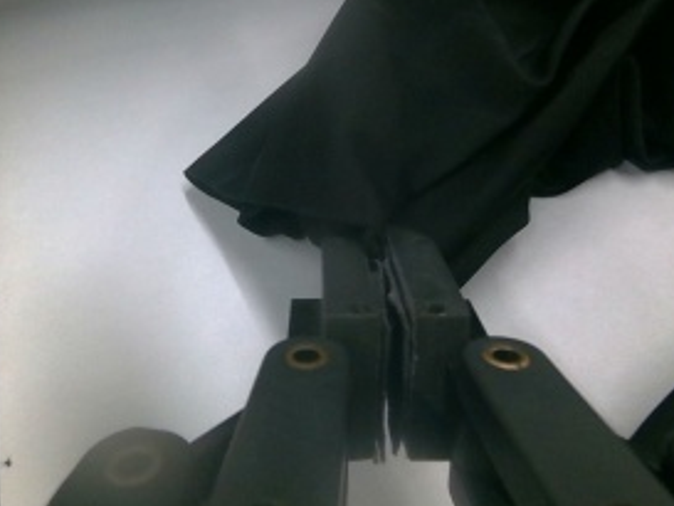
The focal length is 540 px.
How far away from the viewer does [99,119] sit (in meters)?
0.180

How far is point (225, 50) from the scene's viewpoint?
0.194 m

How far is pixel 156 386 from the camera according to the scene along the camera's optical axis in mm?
132

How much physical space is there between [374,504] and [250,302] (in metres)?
0.057

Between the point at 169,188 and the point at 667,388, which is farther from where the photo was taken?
the point at 169,188

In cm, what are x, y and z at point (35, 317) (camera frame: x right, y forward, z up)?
(-8.2, 14.3, -1.7)

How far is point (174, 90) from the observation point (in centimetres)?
18.5

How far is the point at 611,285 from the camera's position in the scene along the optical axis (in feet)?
0.457

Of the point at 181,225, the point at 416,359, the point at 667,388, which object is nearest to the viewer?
the point at 416,359

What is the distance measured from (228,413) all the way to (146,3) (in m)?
0.170

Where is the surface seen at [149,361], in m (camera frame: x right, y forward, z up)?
(-0.048, 0.136, -0.027)

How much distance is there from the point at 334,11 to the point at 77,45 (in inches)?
3.92

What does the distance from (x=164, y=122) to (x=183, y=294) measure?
6.6 cm

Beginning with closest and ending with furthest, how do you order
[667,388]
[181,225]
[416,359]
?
[416,359], [667,388], [181,225]

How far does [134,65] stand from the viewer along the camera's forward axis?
7.59 inches

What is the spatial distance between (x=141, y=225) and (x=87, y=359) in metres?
0.041

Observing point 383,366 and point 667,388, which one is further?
point 667,388

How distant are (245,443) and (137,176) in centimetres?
13.0

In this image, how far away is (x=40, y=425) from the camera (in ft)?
0.422

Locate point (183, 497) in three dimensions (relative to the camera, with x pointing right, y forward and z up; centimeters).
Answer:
(-1.5, 5.1, -2.3)

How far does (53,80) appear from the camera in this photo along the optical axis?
0.191 m

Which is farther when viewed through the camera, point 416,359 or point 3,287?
point 3,287

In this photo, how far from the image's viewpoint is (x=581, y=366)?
129mm
